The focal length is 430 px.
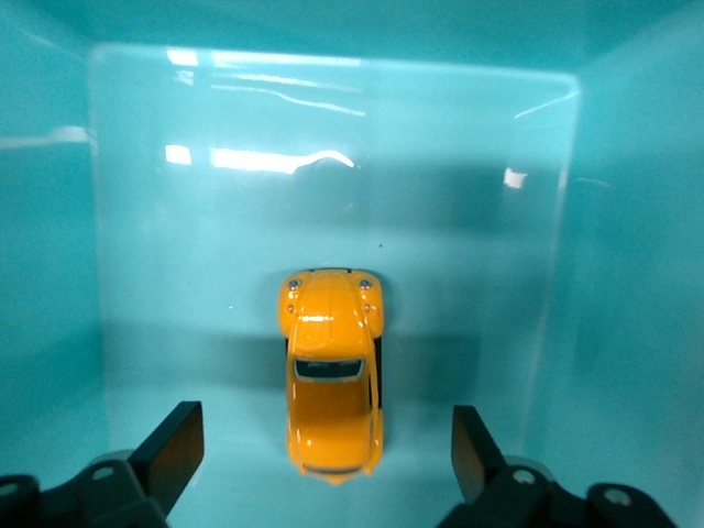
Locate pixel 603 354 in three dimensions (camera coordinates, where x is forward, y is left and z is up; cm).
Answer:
(17.4, -10.2, -3.5)

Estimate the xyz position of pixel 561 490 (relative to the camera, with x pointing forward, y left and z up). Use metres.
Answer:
(0.107, -0.052, -0.056)

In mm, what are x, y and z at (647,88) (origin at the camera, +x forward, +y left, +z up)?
(154, -107, 66)

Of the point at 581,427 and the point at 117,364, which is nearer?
the point at 581,427

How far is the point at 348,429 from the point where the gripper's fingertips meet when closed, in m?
0.014

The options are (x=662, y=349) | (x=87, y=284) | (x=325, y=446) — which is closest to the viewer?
(x=662, y=349)

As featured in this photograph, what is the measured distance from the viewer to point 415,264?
205mm

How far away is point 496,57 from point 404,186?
66mm

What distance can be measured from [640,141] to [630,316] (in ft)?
0.215

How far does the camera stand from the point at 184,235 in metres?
0.204

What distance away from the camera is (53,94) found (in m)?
0.171

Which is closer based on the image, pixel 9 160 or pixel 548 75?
pixel 9 160

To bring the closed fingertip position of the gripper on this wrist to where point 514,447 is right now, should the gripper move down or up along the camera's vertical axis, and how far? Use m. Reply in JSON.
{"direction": "down", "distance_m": 0.032}

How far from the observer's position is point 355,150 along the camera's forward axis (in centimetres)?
19.5

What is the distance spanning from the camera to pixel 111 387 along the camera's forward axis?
21.9cm

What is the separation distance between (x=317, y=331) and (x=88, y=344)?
11.7 centimetres

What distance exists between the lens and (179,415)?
13.8 centimetres

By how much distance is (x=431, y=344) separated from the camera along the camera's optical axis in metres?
0.213

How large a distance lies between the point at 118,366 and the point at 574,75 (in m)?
0.259

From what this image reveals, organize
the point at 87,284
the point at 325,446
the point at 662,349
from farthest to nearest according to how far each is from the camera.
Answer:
the point at 87,284, the point at 325,446, the point at 662,349

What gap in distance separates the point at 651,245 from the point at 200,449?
177 millimetres

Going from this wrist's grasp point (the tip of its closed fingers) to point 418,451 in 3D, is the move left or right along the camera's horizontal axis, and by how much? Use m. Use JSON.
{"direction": "right", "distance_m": 0.044}

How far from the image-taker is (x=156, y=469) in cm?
11.7

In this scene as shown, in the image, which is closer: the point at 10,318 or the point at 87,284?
the point at 10,318

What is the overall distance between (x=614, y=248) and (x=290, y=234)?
13.8cm

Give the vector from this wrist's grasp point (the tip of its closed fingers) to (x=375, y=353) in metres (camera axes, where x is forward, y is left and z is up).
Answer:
(0.032, -0.020, 0.023)

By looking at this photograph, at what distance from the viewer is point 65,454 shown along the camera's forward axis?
19.4 centimetres
